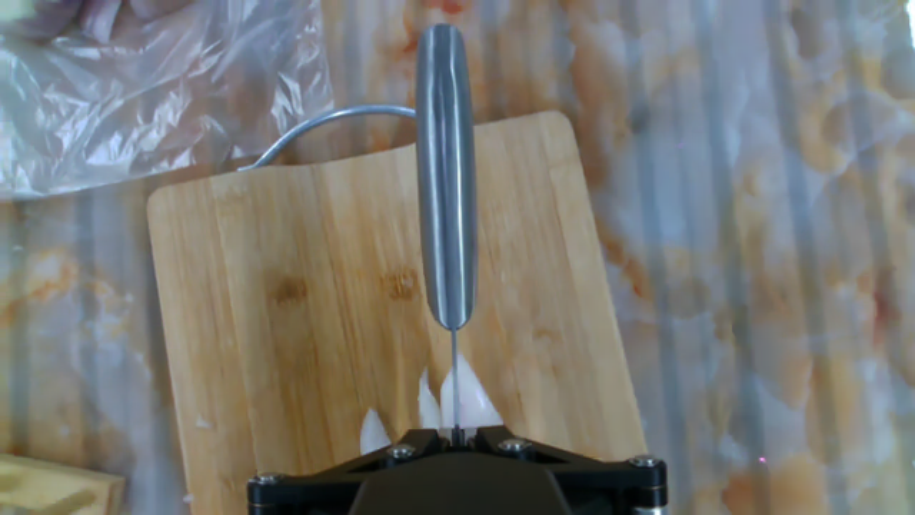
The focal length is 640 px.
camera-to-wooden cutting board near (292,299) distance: 34.6 centimeters
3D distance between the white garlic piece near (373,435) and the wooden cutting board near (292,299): 8.4 centimeters
